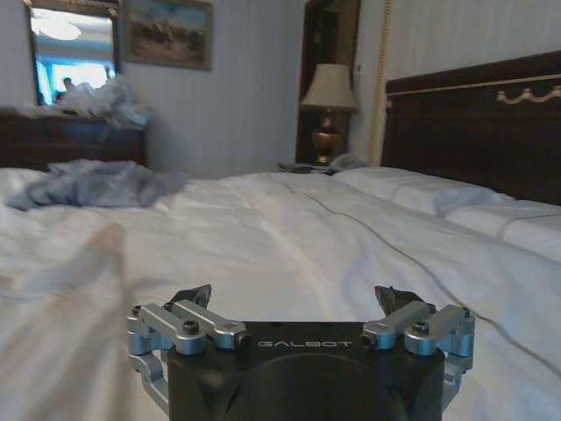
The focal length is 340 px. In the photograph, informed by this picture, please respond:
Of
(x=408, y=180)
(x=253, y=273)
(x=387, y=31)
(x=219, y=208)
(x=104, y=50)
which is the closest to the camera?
(x=253, y=273)

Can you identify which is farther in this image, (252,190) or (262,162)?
(262,162)

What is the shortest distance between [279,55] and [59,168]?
2.923 m

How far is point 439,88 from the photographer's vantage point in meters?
1.721

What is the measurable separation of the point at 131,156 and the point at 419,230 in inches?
108.35

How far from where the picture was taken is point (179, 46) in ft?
10.844

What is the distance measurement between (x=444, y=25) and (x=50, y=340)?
6.847 feet

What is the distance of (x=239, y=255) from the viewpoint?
752mm

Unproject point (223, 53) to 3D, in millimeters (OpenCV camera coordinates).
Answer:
(-523, -1596, 3444)

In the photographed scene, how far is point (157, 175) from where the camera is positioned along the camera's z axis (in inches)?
58.57

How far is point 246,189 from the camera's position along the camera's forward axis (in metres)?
1.420

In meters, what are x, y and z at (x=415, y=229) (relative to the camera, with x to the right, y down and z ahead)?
(0.324, 0.039, 0.794)

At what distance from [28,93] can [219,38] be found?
5.930 ft

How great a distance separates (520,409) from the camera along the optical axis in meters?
0.345

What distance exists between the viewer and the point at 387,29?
7.297 feet

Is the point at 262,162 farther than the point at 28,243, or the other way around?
the point at 262,162

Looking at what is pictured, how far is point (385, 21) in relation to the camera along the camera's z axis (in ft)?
7.326

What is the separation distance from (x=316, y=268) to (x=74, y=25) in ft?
11.377

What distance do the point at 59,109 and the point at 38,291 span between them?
9.556ft

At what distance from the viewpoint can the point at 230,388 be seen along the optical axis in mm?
109

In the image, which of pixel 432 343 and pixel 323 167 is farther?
pixel 323 167

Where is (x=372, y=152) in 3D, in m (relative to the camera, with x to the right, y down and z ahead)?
(0.676, -0.425, 2.417)

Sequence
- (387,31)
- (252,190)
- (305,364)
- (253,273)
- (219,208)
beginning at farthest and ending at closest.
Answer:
(387,31) > (252,190) > (219,208) > (253,273) > (305,364)
